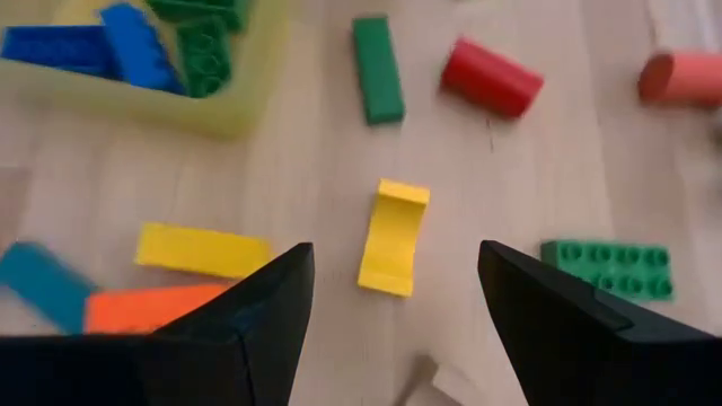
Query: With 12 o'clock as straight ahead, which is closer to the direction of the orange bar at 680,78 for a viewer at the camera looking where it looks: 3 o'clock or 9 o'clock?
Result: 3 o'clock.
Query: If a zoomed-in crop is centered on the orange bar and I want it on the green block at 385,108 instead, which way do I slide the crop, right or left?
Result: Left.
